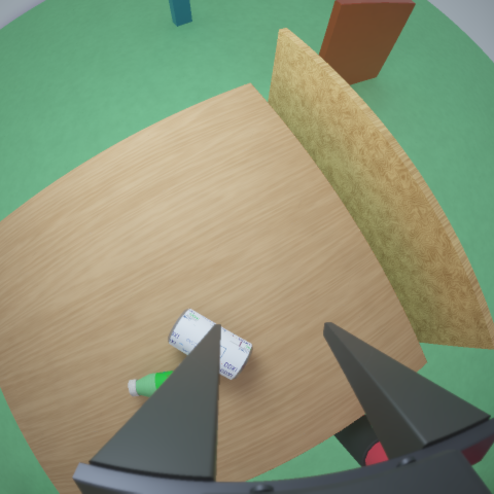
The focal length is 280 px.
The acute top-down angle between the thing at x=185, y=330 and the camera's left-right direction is 29 degrees.
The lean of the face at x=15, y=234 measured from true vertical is 90 degrees.
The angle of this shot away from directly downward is 13 degrees.
